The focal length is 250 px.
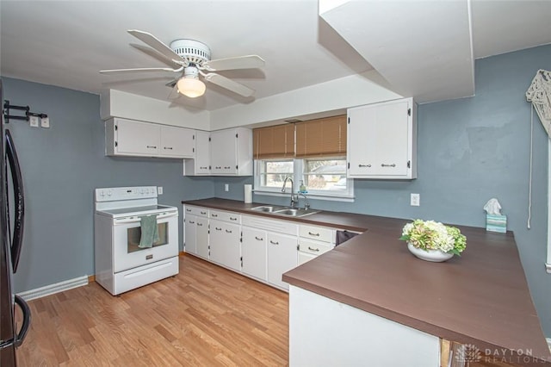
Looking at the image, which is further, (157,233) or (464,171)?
(157,233)

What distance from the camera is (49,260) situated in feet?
9.52

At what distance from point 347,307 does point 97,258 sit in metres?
3.26

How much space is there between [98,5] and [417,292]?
7.33 feet

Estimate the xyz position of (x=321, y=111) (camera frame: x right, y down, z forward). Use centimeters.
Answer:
(50, -78, 275)

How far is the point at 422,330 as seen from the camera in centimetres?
86

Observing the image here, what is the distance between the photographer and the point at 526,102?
1.97 metres

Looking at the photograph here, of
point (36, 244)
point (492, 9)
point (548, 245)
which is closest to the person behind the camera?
point (492, 9)

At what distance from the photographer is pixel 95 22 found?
5.41 feet

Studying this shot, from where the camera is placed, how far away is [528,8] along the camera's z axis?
147 centimetres

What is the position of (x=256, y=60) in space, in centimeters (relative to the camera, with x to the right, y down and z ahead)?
(-12, -79, 164)

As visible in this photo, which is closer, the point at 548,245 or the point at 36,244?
the point at 548,245

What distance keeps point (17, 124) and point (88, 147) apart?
65 centimetres

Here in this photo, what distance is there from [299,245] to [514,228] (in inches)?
71.1

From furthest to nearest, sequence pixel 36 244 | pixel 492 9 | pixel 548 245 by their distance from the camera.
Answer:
pixel 36 244, pixel 548 245, pixel 492 9

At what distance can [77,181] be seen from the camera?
3.10 m

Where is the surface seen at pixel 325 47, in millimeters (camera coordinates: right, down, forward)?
(386, -1040, 1951)

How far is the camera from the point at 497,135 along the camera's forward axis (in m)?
2.08

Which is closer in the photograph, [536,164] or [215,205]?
[536,164]

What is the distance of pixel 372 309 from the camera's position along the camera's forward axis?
37.7 inches

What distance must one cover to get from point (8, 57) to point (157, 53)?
1324mm

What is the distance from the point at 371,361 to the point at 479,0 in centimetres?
190

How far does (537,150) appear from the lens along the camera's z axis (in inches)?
76.0
